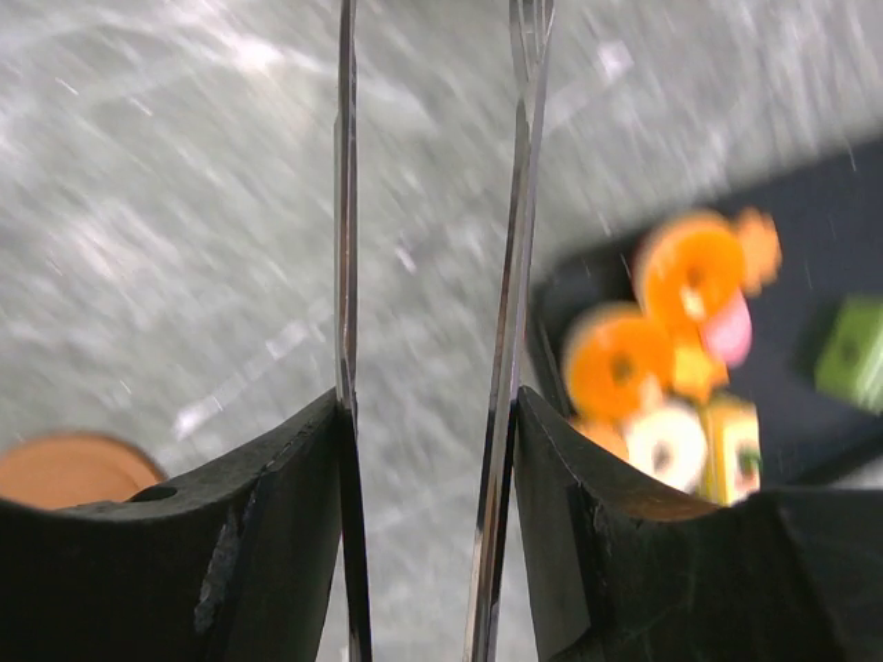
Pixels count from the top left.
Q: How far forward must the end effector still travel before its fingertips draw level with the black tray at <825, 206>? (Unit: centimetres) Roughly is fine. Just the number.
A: 22
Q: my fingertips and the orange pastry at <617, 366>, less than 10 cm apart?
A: No
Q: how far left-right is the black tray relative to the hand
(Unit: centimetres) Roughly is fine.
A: right 26
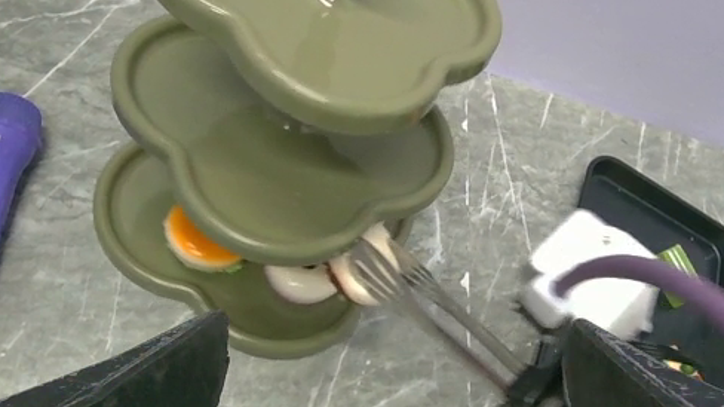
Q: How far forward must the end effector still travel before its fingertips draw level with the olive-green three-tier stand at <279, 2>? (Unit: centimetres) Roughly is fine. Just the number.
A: 22
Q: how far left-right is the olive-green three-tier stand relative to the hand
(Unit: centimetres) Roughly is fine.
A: left 7
